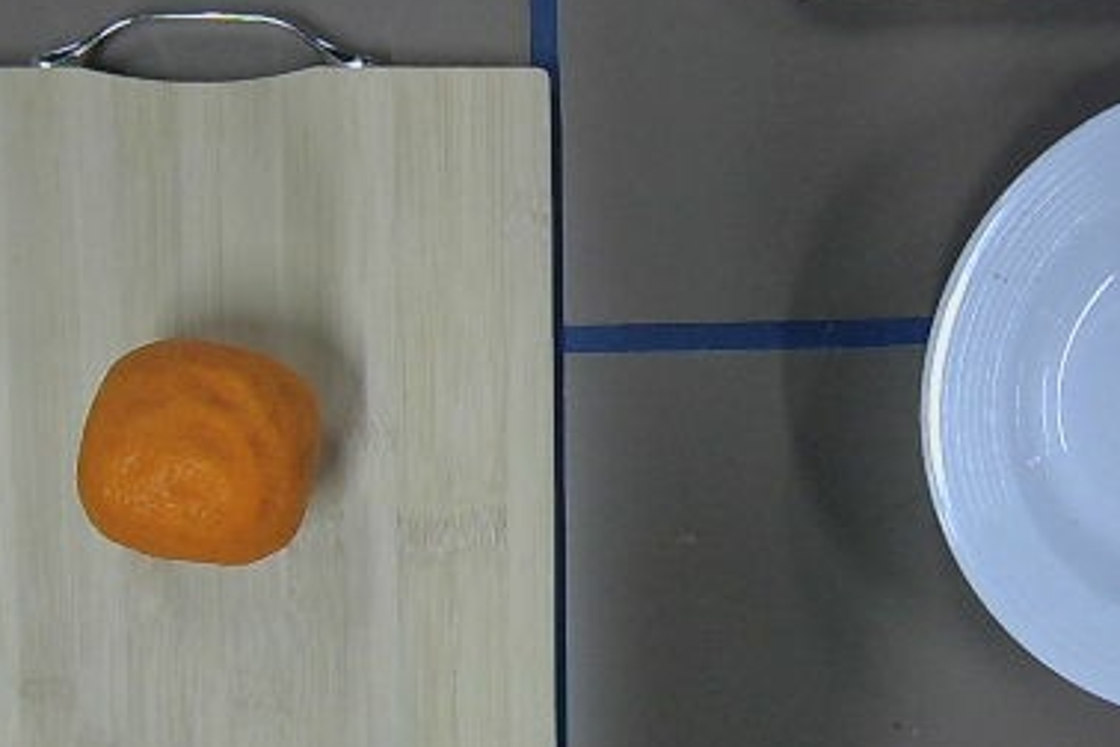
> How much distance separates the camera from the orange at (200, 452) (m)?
Roughly 0.426 m from the viewpoint.
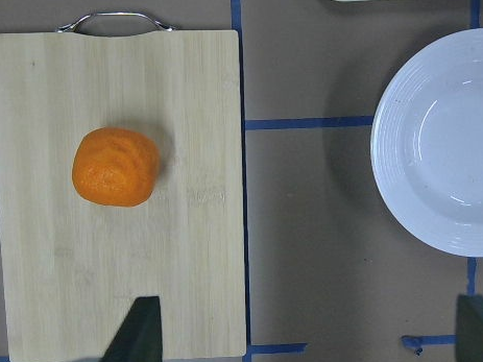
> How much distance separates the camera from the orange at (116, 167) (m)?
Roughly 0.424 m from the viewpoint.
